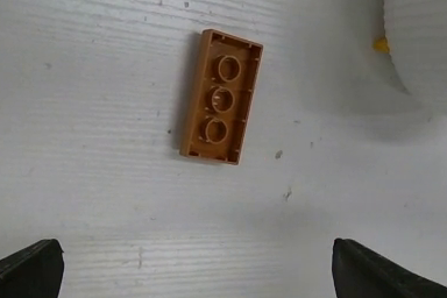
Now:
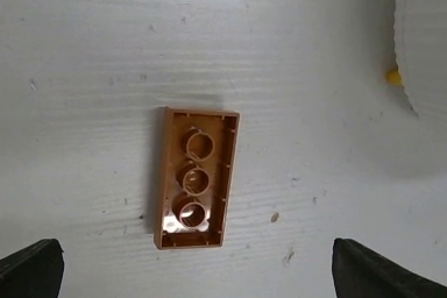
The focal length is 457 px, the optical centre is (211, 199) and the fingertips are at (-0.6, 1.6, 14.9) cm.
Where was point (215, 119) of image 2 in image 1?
[243, 47]
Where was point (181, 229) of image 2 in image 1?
[205, 142]
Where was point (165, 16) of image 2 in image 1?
out of view
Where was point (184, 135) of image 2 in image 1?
[218, 56]
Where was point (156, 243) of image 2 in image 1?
[182, 153]
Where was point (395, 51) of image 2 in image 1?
[384, 26]
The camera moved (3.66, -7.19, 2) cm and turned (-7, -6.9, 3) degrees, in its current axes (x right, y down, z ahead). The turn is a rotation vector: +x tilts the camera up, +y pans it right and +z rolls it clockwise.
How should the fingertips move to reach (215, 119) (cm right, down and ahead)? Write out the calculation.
Match in image 1: (243, 47)
Lens distortion: small
With the camera's turn undone = (243, 47) rotated by (7, 6.9, -3) degrees = (292, -24)
Shift in y = -24 - 119 = -143 px
Pixels from centre = -24 - 199 = -223 px
Depth = (focal length * move down - pixels from centre * move ahead) / shift = (457 * (-7.19) - (-223) * 2) / (-143) = (-3285.83 - (-446)) / (-143) = -2839.83 / (-143) = 19.9 cm
Right of the camera = (x - centre x) * depth / focal length = (215 - 211) * 19.9 / 457 = 0.2 cm
Down from the camera = (y - centre y) * depth / focal length = (119 - 199) * 19.9 / 457 = -3.5 cm
From the fingertips = (right, down, depth) - fingertips = (0.2, -3.5, 19.9) - (-0.6, 1.6, 14.9) = (0.8, -5.1, 5.0) cm
Would closing now pinch that exact spot? no
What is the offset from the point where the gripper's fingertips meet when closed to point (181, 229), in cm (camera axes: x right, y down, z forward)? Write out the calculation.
Match in image 1: (205, 142)
Lens distortion: small
With the camera's turn undone = (205, 142) rotated by (7, 6.9, -3) degrees = (256, 83)
Shift in y = 83 - 229 = -146 px
Pixels from centre = 83 - 199 = -116 px
Depth = (focal length * move down - pixels from centre * move ahead) / shift = (457 * (-7.19) - (-116) * 2) / (-146) = (-3285.83 - (-232)) / (-146) = -3053.83 / (-146) = 20.9 cm
Right of the camera = (x - centre x) * depth / focal length = (181 - 211) * 20.9 / 457 = -1.4 cm
Down from the camera = (y - centre y) * depth / focal length = (229 - 199) * 20.9 / 457 = 1.4 cm
From the fingertips = (right, down, depth) - fingertips = (-1.4, 1.4, 20.9) - (-0.6, 1.6, 14.9) = (-0.8, -0.2, 6.0) cm
Would closing now pinch that exact spot? no
